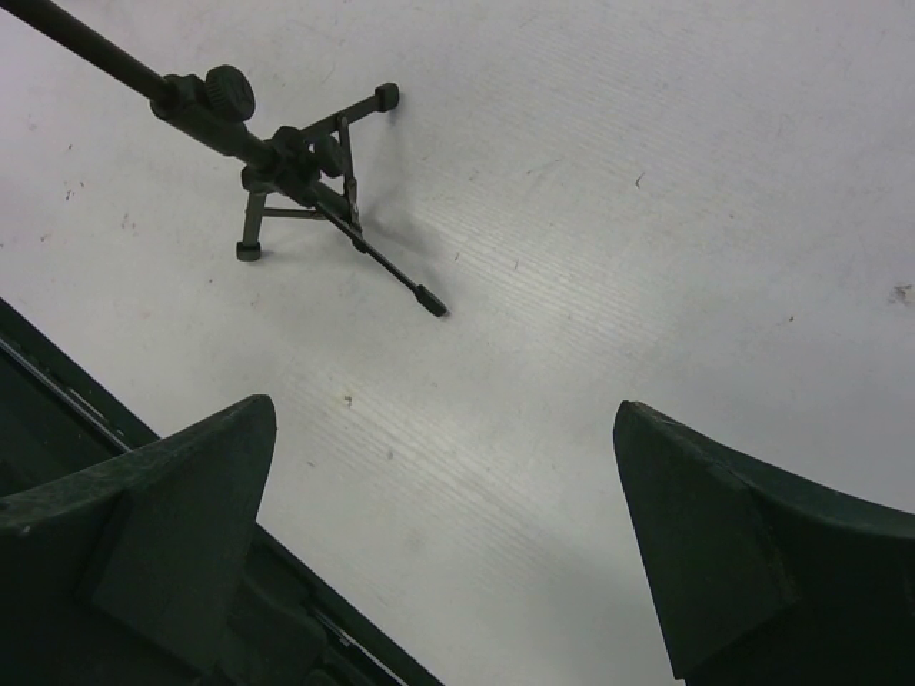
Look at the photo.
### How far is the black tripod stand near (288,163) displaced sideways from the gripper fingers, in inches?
3.2in to the left

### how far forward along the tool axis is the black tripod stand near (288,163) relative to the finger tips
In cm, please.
16.8cm

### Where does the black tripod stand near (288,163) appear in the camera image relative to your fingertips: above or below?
above

